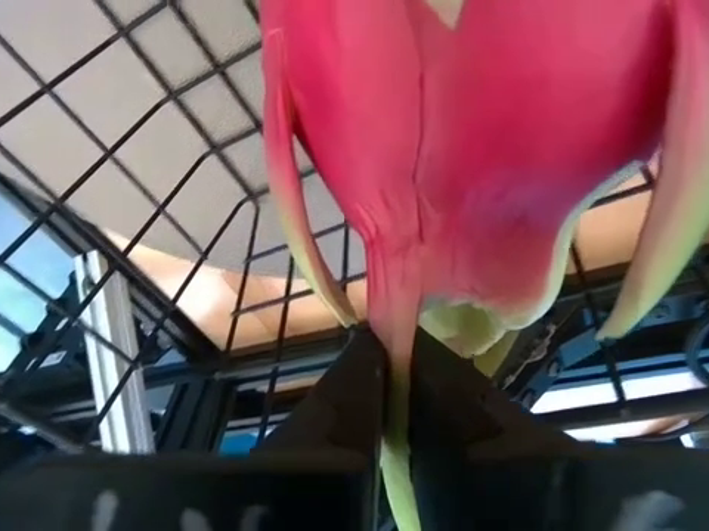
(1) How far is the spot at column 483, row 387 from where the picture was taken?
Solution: It's 72mm away.
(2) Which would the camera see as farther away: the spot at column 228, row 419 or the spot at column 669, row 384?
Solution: The spot at column 228, row 419 is further.
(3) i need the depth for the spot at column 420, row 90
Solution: The spot at column 420, row 90 sits about 75mm away.
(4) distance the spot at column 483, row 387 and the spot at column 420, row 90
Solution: About 47mm, straight-line.
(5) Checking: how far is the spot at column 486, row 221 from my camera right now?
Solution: That's 88mm.
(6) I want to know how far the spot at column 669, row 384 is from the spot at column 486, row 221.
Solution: My estimate is 247mm.
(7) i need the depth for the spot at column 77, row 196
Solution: Depth: 243mm.
